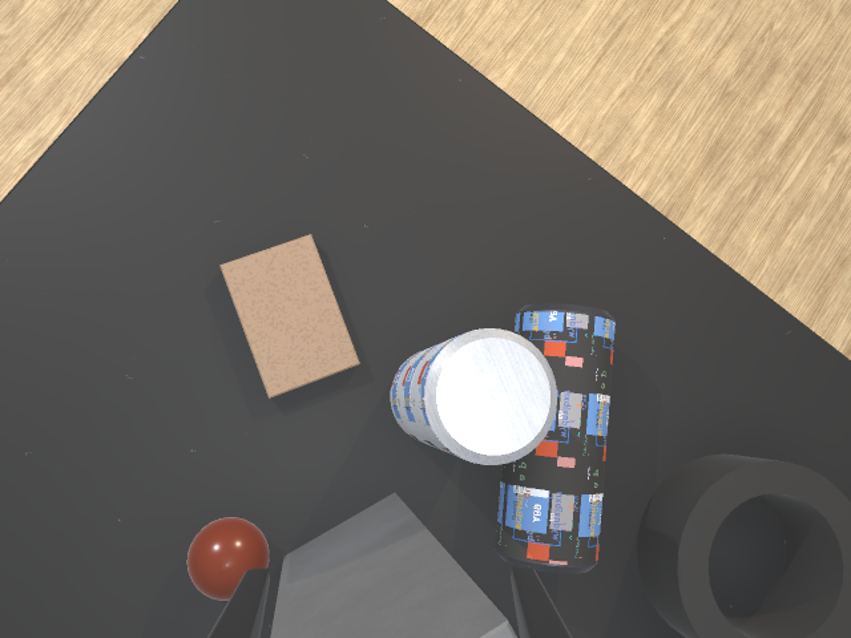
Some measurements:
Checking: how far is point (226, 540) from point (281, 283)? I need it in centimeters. 13.3
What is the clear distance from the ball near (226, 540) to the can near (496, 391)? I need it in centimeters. 8.9
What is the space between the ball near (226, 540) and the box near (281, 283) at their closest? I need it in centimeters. 6.2
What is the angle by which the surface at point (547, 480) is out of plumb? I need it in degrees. 67
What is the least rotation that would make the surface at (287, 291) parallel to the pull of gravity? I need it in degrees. 90
